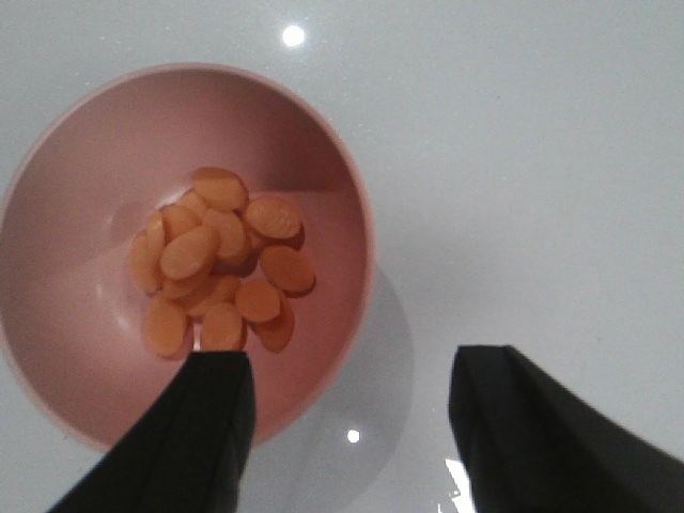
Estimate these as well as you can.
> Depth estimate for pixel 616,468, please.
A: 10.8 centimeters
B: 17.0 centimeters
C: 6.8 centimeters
C
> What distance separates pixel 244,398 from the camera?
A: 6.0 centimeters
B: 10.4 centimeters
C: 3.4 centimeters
B
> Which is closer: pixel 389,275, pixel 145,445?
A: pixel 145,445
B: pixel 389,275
A
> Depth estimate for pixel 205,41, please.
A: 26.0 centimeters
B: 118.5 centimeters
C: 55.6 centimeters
A
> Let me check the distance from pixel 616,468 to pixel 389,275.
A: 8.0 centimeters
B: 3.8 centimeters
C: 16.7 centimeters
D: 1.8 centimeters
C
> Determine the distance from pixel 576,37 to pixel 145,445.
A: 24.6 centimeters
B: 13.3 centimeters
A
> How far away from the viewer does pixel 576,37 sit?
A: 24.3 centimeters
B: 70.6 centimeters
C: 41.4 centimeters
A
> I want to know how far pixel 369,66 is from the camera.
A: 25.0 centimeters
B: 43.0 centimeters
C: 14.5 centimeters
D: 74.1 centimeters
A
